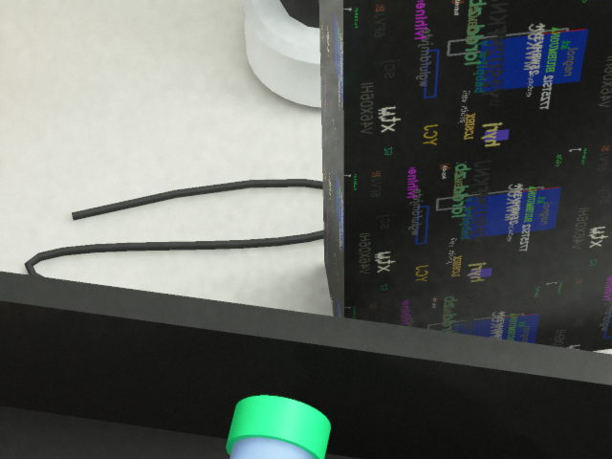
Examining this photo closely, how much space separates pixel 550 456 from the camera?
0.558 meters

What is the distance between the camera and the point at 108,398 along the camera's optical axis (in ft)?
1.902

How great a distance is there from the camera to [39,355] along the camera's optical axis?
0.564 metres

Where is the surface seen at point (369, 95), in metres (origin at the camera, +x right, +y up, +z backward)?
(0.019, 0.040, -0.478)

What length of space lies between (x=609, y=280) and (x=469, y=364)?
8.0 centimetres

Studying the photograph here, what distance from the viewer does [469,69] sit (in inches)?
18.68

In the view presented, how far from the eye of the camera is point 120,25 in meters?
0.719

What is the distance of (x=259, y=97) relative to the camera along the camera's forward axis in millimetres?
692

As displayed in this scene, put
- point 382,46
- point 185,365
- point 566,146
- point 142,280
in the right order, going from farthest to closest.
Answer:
point 142,280
point 185,365
point 566,146
point 382,46

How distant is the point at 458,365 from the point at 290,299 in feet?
0.397

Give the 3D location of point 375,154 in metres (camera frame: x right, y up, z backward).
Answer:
(0.021, 0.023, -0.500)

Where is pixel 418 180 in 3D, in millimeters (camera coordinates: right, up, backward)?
(36, 16, -513)

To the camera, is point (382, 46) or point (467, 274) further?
point (467, 274)

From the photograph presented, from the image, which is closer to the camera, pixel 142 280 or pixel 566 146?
pixel 566 146

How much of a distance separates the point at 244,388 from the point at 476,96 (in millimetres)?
140

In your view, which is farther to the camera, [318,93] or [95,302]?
[318,93]

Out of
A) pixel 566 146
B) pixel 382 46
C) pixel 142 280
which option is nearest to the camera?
pixel 382 46

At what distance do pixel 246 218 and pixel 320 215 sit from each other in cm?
3.0

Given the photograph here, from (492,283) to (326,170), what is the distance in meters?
0.071

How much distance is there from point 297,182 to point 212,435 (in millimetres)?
122

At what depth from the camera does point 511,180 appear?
0.520 m

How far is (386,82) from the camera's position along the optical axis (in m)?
0.474

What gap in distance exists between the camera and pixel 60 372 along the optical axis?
57.1 centimetres
